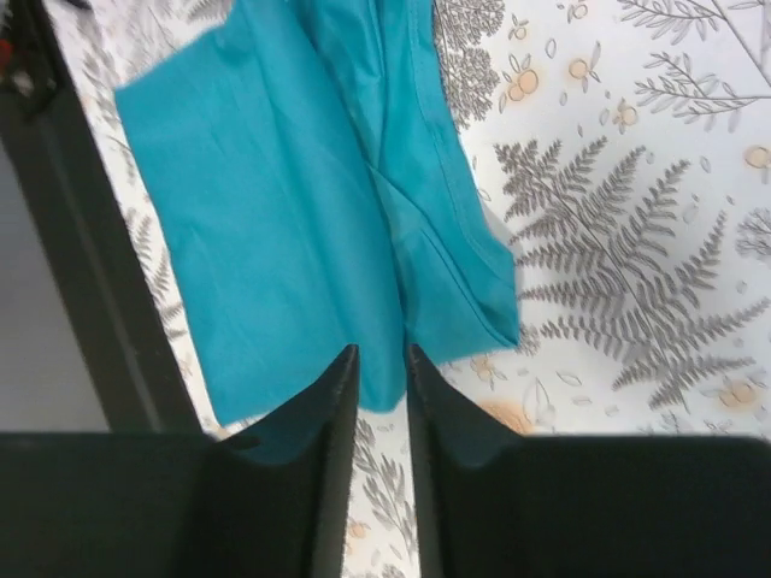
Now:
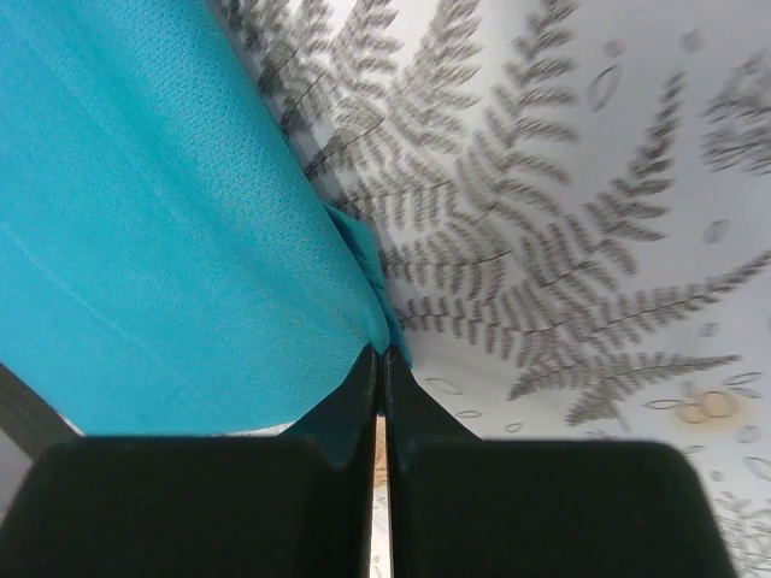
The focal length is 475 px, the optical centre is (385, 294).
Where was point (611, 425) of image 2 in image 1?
[679, 408]
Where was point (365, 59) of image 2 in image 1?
[571, 185]
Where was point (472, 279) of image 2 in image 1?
[604, 306]
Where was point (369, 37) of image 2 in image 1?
[576, 176]
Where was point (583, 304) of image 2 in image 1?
[669, 324]
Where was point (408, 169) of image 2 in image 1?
[579, 240]
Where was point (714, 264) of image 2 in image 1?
[741, 305]
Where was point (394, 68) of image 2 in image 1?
[586, 191]
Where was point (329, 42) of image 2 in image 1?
[553, 174]
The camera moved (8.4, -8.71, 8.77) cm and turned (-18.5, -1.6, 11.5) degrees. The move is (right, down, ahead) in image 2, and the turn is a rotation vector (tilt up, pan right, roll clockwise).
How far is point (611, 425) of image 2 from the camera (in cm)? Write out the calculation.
Same point in image 1: (679, 408)
Lens distortion: small
With the camera's turn undone = (679, 408) rotated by (18.5, 1.6, -11.5) degrees = (698, 191)
Shift in y = 191 − 425 = -234 px
Pixels from centre = 191 − 294 = -103 px
Depth = (focal length × move down − pixels from centre × move ahead) / shift = (475 × (-8.71) − (-103) × 8.77) / (-234) = (-4137.25 − (-903.31)) / (-234) = -3233.94 / (-234) = 13.8 cm
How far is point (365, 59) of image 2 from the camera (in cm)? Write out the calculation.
Same point in image 1: (571, 185)
Lens distortion: small
With the camera's turn undone = (571, 185) rotated by (18.5, 1.6, -11.5) degrees = (570, -43)
Shift in x = 570 − 365 = 205 px
Pixels from centre = 570 − 385 = 185 px
Depth = (focal length × move right − pixels from centre × move ahead) / shift = (475 × 8.4 − 185 × 8.77) / 205 = (3990 − 1622.45) / 205 = 2367.55 / 205 = 11.5 cm
